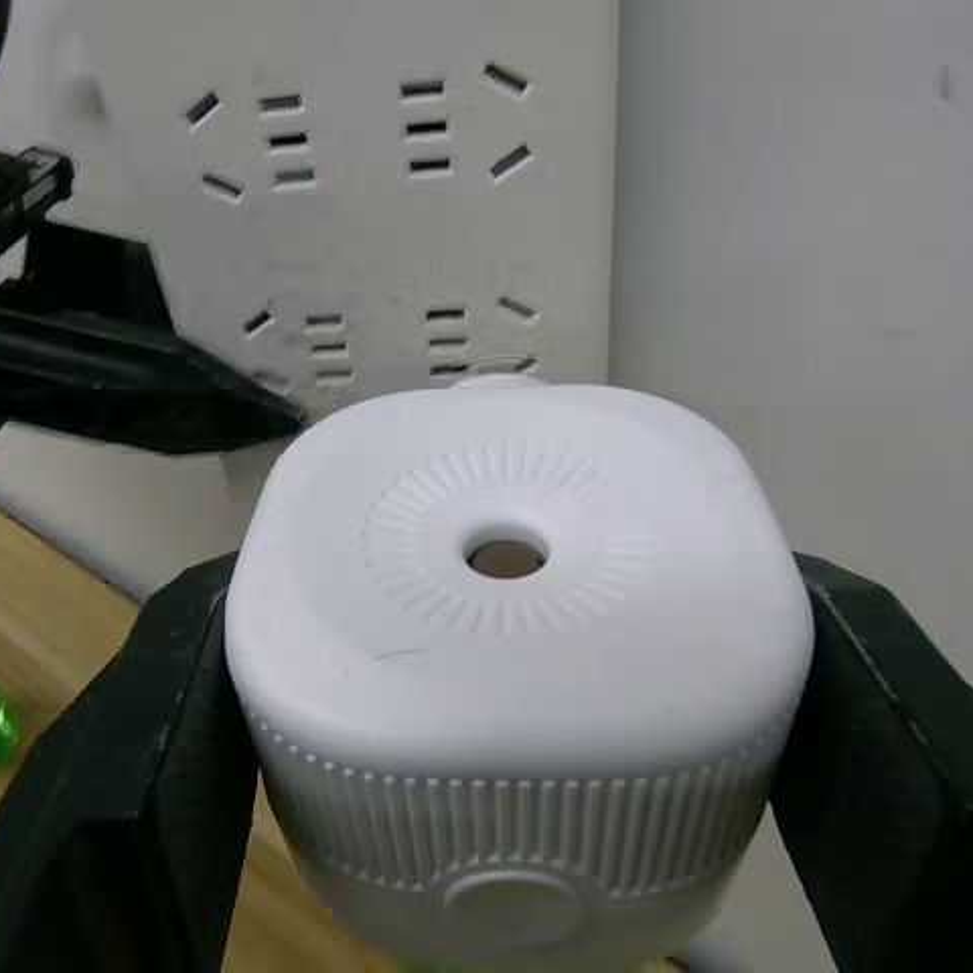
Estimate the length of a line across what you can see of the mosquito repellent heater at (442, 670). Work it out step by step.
Real span ≈ 5.1 cm
Opposite edges: (227, 658), (801, 691)
Apparent span = sqrt((801 - 227)^2 + (691 - 658)^2) = 575 px
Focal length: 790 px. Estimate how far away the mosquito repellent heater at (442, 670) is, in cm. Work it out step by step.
Distance from the camera = focal length * real span / apparent span = 790 * 5.1 / 575 = 7.0 cm
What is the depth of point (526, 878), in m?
0.069
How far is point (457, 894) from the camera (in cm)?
7.1
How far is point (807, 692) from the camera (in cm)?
7.7
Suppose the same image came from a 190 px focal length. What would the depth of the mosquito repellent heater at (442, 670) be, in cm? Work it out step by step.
Distance from the camera = focal length * real span / apparent span = 190 * 5.1 / 575 = 1.7 cm
